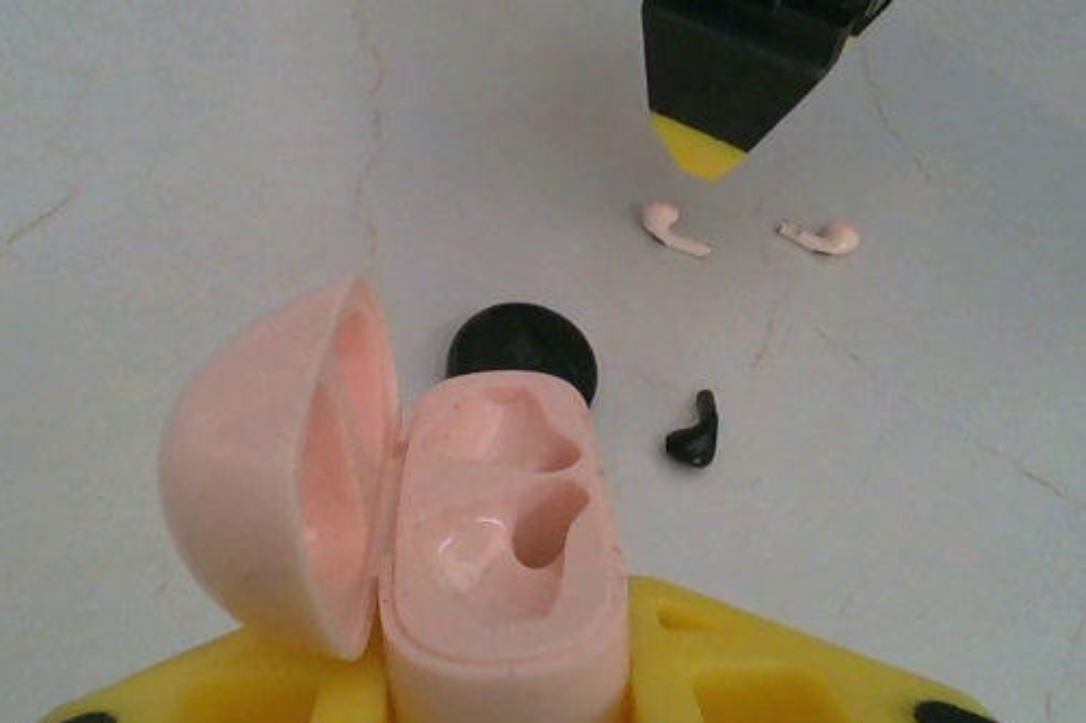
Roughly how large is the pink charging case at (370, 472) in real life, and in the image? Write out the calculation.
Real size ≈ 4.5 cm
Edge pixels: (230, 344), (624, 705)
Size in the image = √((624 - 230)² + (705 - 344)²) = 534 px
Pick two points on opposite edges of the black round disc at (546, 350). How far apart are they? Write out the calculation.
Real size ≈ 4.7 cm
Edge pixels: (456, 332), (596, 360)
Size in the image = √((596 - 456)² + (360 - 332)²) = 143 px
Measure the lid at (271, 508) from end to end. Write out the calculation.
Real size ≈ 3.0 cm
Edge pixels: (258, 627), (295, 301)
Size in the image = √((295 - 258)² + (627 - 301)²) = 328 px
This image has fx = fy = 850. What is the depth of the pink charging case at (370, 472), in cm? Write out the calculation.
Depth = focal length · real size / size in the image = 850 · 4.5 / 534 = 7.2 cm
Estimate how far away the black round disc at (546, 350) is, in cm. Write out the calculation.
Depth = focal length · real size / size in the image = 850 · 4.7 / 143 = 27.9 cm
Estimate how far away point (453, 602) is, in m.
0.067
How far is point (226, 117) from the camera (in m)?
0.340
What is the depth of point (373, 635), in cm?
7.3
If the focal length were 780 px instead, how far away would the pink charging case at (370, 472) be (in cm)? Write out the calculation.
Depth = focal length · real size / size in the image = 780 · 4.5 / 534 = 6.6 cm
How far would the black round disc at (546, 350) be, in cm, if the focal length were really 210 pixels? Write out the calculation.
Depth = focal length · real size / size in the image = 210 · 4.7 / 143 = 6.9 cm
